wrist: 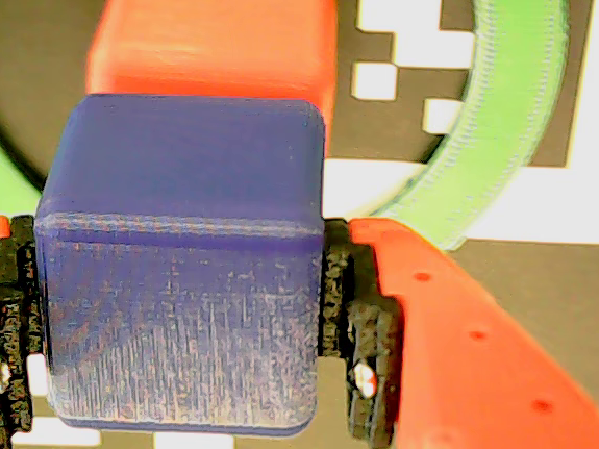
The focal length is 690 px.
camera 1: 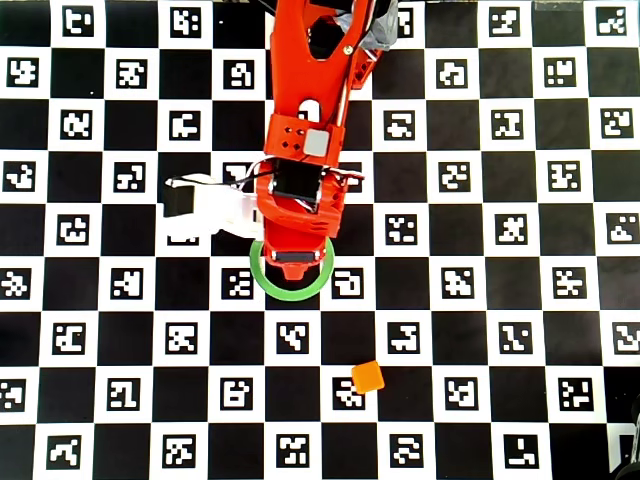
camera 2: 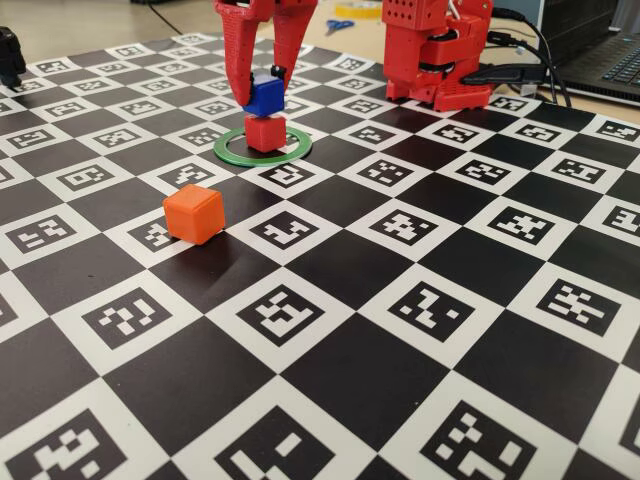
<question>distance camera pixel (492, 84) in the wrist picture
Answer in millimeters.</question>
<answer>73 mm.</answer>
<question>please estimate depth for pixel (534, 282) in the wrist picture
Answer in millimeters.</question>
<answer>81 mm.</answer>
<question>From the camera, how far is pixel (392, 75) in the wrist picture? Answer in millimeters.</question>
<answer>74 mm.</answer>
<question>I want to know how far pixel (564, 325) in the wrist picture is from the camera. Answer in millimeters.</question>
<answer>83 mm.</answer>
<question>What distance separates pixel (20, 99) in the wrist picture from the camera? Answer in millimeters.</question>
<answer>78 mm.</answer>
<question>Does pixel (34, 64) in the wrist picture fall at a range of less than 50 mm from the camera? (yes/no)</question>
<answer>No.</answer>
